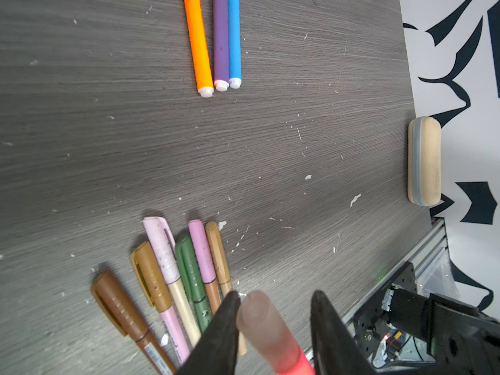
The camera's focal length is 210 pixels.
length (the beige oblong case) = 7 inches
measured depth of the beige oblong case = 17 inches
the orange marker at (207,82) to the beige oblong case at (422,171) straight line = 17 inches
